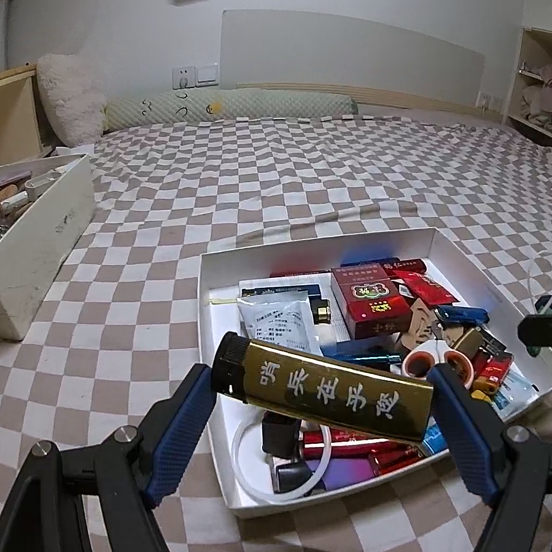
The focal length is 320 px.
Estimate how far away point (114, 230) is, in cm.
42.9
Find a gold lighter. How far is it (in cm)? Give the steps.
Location: (337, 391)
Edge pixels: (313, 421), (329, 358)
Apparent size = sqrt((329 - 313)^2 + (421 - 358)^2) = 65 px
Physical size ≈ 2.2 cm
Depth = focal length * physical size / apparent size = 320 * 2.2 / 65 = 10.8 cm
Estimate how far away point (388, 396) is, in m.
0.100
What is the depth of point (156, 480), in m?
0.061
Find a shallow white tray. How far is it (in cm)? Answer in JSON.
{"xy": [316, 246], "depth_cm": 38.1}
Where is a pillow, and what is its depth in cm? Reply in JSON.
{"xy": [72, 99], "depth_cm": 59.2}
